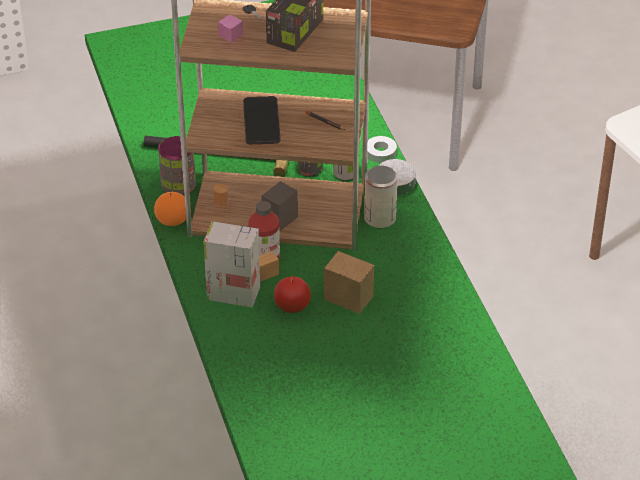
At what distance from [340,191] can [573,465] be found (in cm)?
100.1

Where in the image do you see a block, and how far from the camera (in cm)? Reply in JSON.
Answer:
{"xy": [283, 203], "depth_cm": 368.8}

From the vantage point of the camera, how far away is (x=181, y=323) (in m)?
4.684

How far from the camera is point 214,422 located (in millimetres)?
4438

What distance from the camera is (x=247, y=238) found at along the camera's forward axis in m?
3.497

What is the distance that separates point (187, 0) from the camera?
5.716 m

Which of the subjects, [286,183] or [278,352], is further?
[286,183]

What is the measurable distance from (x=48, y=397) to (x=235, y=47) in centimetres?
139.7

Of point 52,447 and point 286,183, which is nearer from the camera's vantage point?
point 286,183

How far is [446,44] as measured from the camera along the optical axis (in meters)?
4.819

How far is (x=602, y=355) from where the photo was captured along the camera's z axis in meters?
4.602

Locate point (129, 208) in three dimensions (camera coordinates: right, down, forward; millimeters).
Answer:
(-527, -87, 5006)

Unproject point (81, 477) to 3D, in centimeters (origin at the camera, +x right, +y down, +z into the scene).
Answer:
(-56.8, 56.6, 431.2)

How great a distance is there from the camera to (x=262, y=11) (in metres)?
3.526

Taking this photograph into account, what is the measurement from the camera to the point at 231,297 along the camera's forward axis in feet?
11.745

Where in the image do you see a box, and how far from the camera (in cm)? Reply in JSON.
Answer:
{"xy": [232, 264], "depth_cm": 351.6}

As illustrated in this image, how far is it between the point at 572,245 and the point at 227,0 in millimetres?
1671

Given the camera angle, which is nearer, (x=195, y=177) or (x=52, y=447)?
(x=195, y=177)

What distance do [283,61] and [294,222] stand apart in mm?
452
